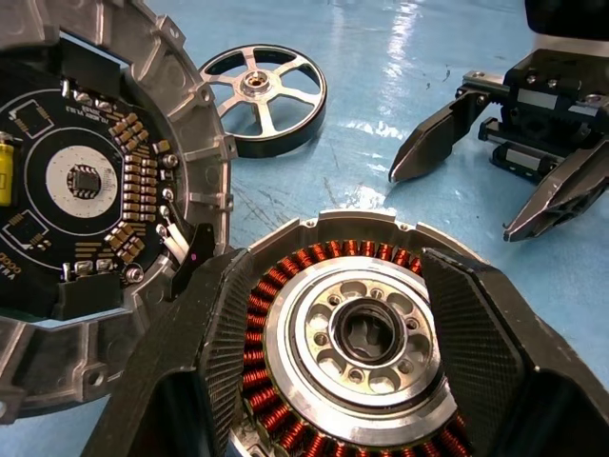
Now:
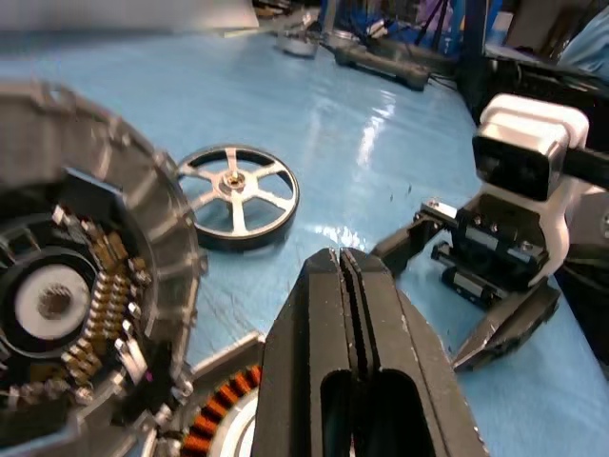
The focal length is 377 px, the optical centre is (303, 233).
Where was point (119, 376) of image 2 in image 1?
[164, 257]
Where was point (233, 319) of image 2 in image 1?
[274, 217]
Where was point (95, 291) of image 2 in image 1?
[124, 174]
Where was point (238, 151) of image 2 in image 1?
[256, 51]
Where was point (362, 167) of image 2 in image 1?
[393, 57]
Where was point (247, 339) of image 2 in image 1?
[290, 223]
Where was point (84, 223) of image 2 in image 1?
[96, 99]
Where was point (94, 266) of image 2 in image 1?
[116, 146]
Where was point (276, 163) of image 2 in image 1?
[298, 57]
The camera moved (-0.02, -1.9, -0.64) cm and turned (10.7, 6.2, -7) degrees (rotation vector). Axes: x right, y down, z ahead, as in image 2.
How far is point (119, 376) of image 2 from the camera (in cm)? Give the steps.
In image 1: (164, 257)
Lens distortion: small
Without the rotation = (164, 257) rotated by (-10.7, -6.2, 7) degrees = (104, 311)
Disparity in y = 311 - 376 = -65 px
Pixels from centre = 311 - 233 = 78 px
Depth = (focal length · move down - pixels from centre · move ahead) / disparity = (377 · (-1.9) - 78 · (-0.64)) / (-65) = (-716.3 - (-49.92)) / (-65) = -666.38 / (-65) = 10.3 cm
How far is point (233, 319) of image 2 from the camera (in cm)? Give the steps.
In image 1: (274, 217)
Lens distortion: small
Without the rotation = (274, 217) rotated by (-10.7, -6.2, 7) degrees = (230, 282)
Disparity in y = 282 - 319 = -37 px
Pixels from centre = 282 - 233 = 49 px
Depth = (focal length · move down - pixels from centre · move ahead) / disparity = (377 · (-1.9) - 49 · (-0.64)) / (-37) = (-716.3 - (-31.36)) / (-37) = -684.94 / (-37) = 18.5 cm
